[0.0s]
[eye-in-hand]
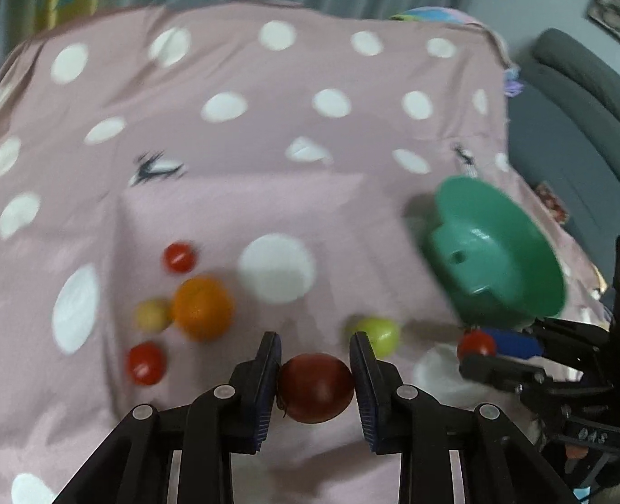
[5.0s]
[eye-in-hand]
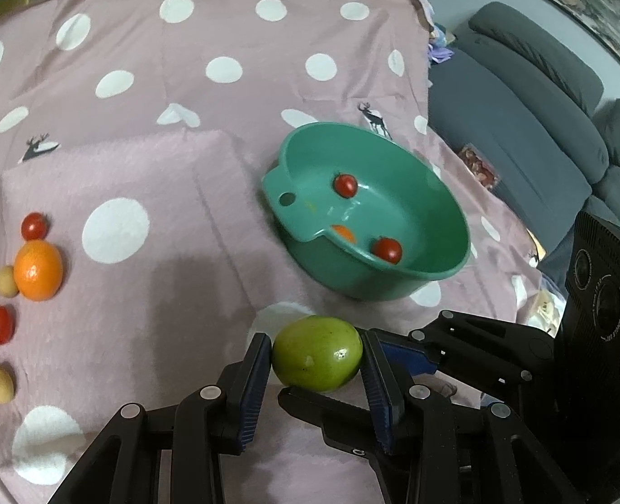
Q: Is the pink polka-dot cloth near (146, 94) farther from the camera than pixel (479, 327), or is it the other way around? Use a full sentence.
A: Measured from the camera, the farther of the pink polka-dot cloth near (146, 94) and pixel (479, 327) is the pink polka-dot cloth near (146, 94).
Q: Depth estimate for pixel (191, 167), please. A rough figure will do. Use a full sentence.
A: The distance from the camera to pixel (191, 167) is 263 mm.
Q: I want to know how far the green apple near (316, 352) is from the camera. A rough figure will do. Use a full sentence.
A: From the lens, the green apple near (316, 352) is about 98 mm away.
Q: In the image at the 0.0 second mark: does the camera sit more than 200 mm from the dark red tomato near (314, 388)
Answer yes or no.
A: No.
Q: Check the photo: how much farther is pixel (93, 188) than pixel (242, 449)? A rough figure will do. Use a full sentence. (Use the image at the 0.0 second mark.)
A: With pixel (242, 449) set to zero depth, pixel (93, 188) sits at 187 mm.
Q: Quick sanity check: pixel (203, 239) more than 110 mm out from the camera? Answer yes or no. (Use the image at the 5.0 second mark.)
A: Yes.
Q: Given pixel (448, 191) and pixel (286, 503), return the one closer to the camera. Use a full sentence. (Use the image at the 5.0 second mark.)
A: Of pixel (448, 191) and pixel (286, 503), the camera is closer to pixel (286, 503).
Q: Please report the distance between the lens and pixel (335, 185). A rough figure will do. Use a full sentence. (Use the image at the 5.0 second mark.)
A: The camera sees pixel (335, 185) at a depth of 331 mm.
